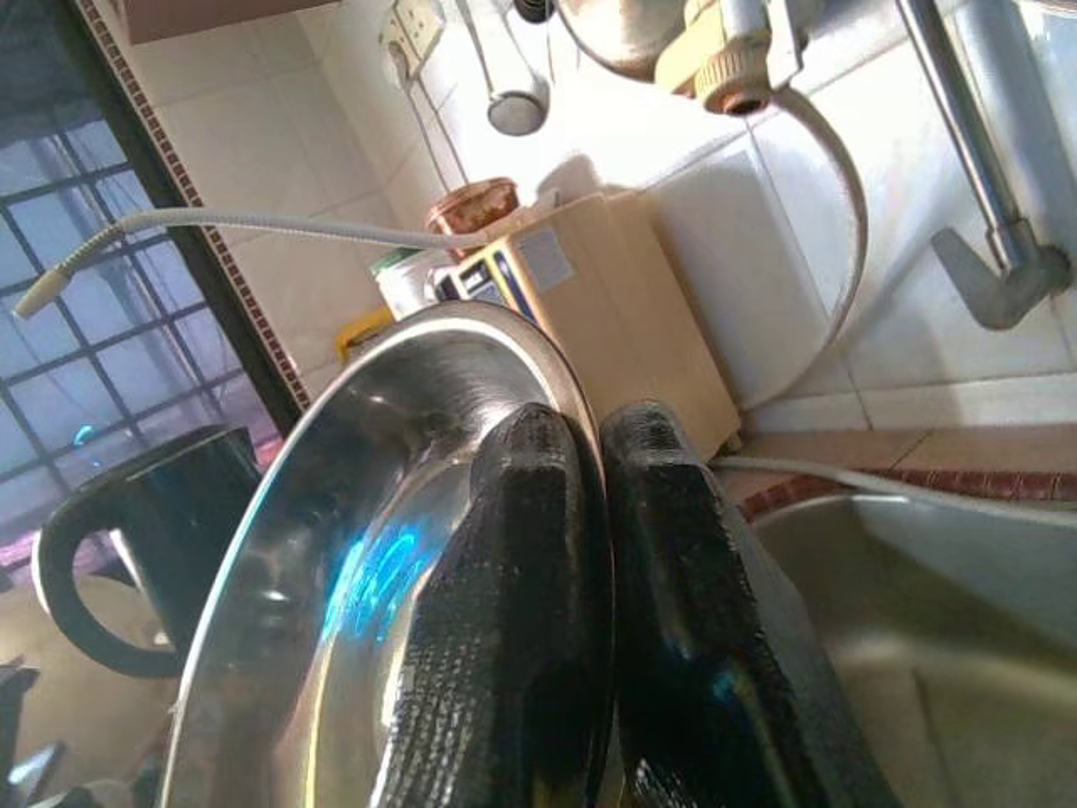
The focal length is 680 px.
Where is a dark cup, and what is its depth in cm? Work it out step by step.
Position in the image: (180, 546)
Endpoints: (88, 655), (178, 437)
Apparent size = √((178 - 88)² + (655 - 437)²) = 236 px
Actual size ≈ 20.3 cm
Depth = focal length × actual size / apparent size = 680 × 20.3 / 236 = 58.5 cm
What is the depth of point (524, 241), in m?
0.552
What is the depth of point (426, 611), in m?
0.063
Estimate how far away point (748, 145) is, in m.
0.533
